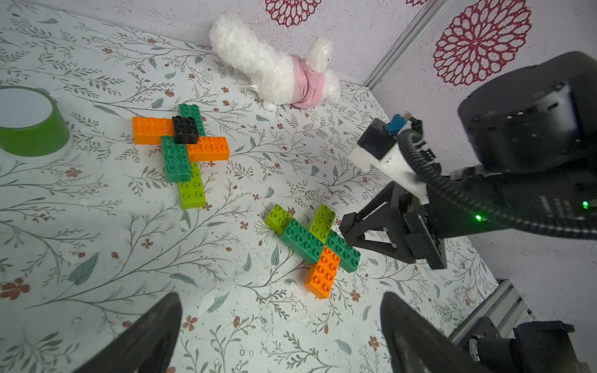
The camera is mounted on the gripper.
1. How far ahead of the fingertips, in the direction they point, is the small black square brick at (185, 125)? Tell me briefly.
Looks like 24.9 cm.
2. From the camera's perspective on the wrist, up or down to point at the small black square brick at (185, 125)? Tell me briefly.
The answer is up.
3. sideways offset the lime green studded brick at (320, 226) vs gripper
Tell me briefly.
Just about 6.0 cm right.
4. Distance from the jaw tips to the orange brick at (322, 273) along the approach axis? Tell me briefly.
Looks like 15.4 cm.
5. L/R offset to the orange brick at (322, 273) from the tips? Tell me briefly.
Approximately 5.6 cm right.
6. How far does the arm still need to advance before the fingertips are even with the lime green studded brick at (320, 226)? Tell me briefly.
21.6 cm from the fingertips.
7. Tell me which way, left or right, the TCP should go for the small black square brick at (185, 125). Tell me briefly.
That's left.
